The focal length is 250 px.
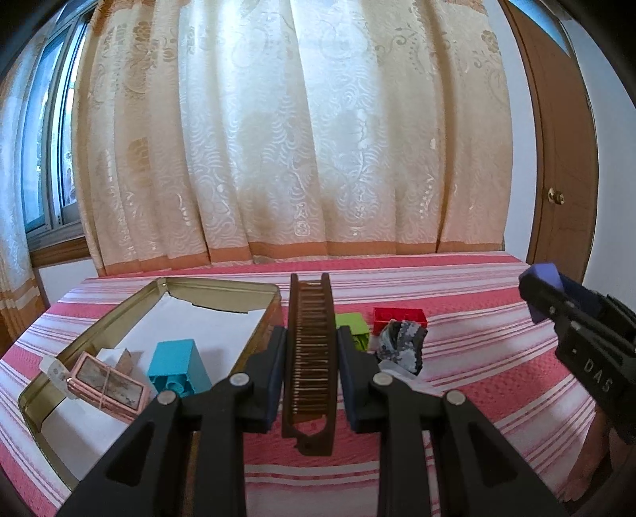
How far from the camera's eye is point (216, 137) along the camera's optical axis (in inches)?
14.30

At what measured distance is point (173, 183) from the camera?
1.279ft

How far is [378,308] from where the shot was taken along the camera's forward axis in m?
0.284

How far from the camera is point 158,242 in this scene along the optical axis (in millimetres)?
444

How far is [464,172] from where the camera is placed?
429 millimetres

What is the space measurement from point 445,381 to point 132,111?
2.184ft

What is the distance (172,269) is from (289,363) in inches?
18.59

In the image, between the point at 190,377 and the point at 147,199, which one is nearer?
the point at 190,377

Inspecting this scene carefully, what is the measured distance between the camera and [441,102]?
367 mm

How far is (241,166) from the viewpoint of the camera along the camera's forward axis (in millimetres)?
432

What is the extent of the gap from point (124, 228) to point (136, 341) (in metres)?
0.320

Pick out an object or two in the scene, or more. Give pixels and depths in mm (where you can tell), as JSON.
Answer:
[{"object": "gold tin tray", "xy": [223, 286], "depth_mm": 300}, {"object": "pink-framed flat case", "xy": [109, 388]}, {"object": "red-striped cloth", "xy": [477, 382], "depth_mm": 182}, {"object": "teal brick", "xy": [179, 368], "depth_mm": 134}, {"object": "brown comb", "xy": [309, 358], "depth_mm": 106}, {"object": "lime green brick", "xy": [354, 324]}]

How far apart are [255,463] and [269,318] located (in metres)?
0.138

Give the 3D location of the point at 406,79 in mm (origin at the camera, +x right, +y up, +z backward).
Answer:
(197, 398, -355)

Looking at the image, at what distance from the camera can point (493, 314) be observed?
0.922 feet

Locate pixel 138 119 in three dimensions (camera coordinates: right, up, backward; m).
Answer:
(-0.347, 0.306, -0.322)

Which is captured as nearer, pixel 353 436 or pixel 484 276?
pixel 353 436
